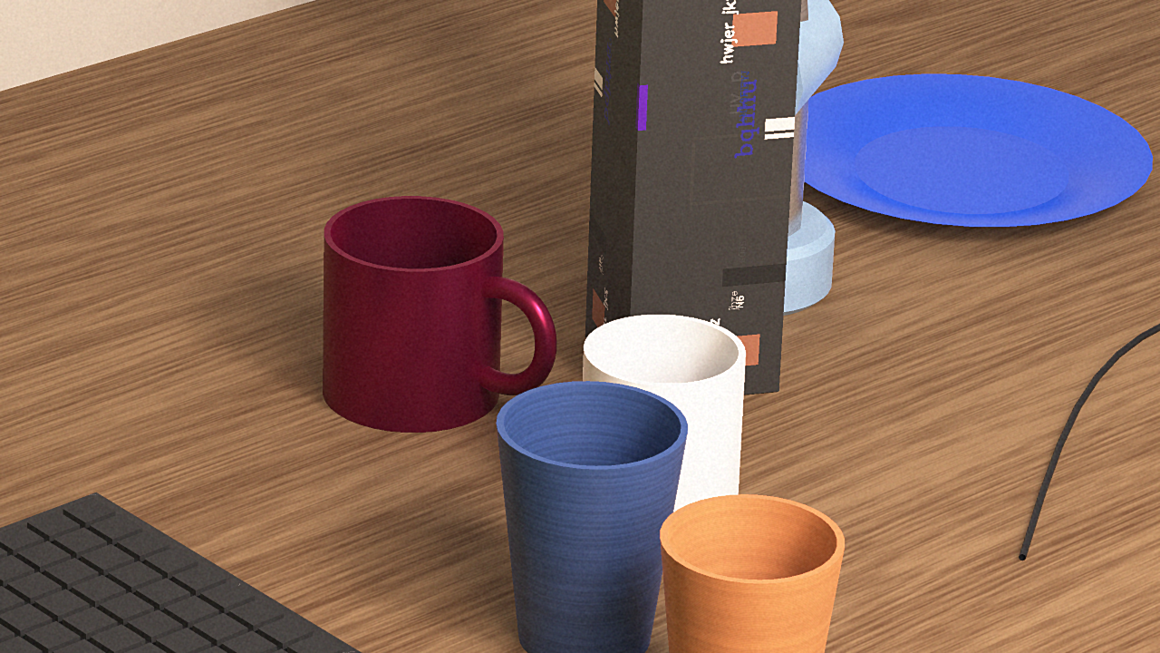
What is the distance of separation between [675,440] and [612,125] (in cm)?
25.0

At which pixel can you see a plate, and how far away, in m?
(971,151), 2.347 m

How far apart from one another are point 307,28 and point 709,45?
51.3 cm

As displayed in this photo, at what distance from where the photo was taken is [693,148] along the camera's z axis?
79.96 inches

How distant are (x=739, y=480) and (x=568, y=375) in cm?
12.6

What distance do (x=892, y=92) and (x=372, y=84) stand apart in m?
0.277

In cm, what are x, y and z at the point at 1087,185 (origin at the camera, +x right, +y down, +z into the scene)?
(25.8, -7.2, 230.0)

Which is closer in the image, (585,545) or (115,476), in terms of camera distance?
(585,545)

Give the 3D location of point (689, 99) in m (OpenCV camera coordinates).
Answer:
(0.049, -0.101, 2.020)

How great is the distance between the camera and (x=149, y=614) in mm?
1861

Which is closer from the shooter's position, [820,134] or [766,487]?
[766,487]

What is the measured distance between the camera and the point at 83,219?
2.246 meters

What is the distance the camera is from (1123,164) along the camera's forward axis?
231.5 centimetres

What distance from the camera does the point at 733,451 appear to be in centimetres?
196.7

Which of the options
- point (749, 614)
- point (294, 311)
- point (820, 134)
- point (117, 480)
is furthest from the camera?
point (820, 134)

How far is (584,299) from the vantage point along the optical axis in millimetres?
2182

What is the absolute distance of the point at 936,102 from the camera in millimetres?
2387

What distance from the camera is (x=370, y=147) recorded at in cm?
233.7
